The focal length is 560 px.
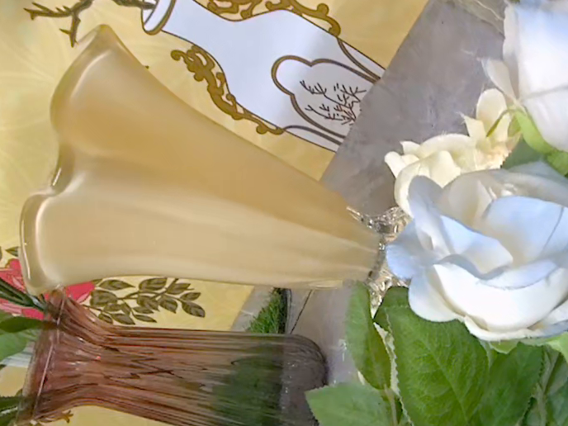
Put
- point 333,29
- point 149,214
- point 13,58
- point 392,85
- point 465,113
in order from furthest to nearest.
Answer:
point 13,58 → point 333,29 → point 392,85 → point 465,113 → point 149,214

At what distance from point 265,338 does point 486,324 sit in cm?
37.2

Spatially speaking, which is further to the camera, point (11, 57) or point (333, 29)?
point (11, 57)

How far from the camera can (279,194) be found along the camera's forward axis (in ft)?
1.26

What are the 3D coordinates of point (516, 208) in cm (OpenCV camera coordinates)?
(7.4, -0.3, 17.0)

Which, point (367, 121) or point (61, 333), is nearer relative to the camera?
point (61, 333)

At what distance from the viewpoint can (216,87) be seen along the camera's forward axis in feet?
2.20

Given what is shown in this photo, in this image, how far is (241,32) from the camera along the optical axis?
2.059 feet

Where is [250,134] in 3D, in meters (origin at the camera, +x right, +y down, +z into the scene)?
(-0.029, -0.080, 0.708)

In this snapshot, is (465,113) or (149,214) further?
(465,113)

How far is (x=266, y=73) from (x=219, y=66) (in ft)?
0.15

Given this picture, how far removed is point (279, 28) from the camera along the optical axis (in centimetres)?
62.2

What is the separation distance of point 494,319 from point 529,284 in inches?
0.66

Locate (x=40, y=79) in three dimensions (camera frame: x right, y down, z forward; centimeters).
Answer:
(-22.1, -11.5, 68.4)

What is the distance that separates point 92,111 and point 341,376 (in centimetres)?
26.3

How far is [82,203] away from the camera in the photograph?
336 millimetres

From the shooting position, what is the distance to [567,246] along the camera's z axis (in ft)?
0.55

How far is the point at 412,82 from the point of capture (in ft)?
1.73

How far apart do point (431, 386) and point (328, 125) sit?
530 mm

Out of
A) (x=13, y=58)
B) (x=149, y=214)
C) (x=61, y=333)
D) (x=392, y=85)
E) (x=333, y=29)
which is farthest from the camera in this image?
(x=13, y=58)

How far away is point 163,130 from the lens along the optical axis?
1.174 feet

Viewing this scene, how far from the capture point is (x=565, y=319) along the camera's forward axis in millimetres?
165

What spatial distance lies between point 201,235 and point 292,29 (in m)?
0.32
